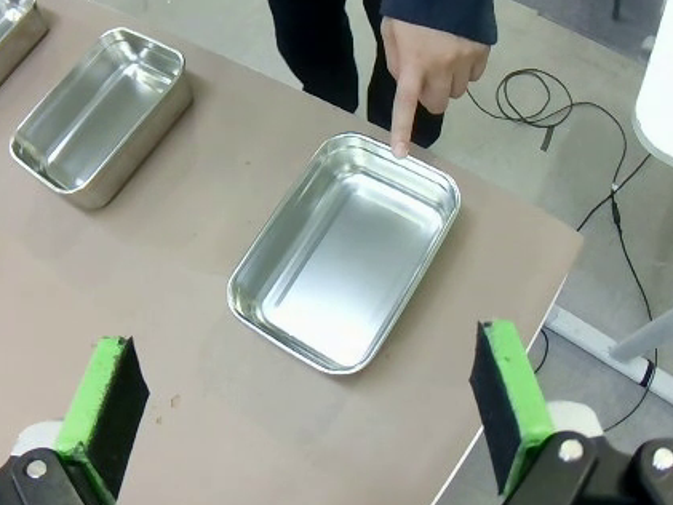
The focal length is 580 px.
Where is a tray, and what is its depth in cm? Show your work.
Pixel: (333, 267)
Edges: (284, 347), (397, 159)
Size in pixels = √((397 - 284)² + (347 - 159)²) = 219 px
Real size ≈ 18.2 cm
Distance from the camera = focal length · real size / size in pixels = 580 · 18.2 / 219 = 48.2 cm
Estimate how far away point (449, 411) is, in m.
0.426
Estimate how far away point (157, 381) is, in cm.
47.5
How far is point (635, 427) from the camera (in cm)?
113.0
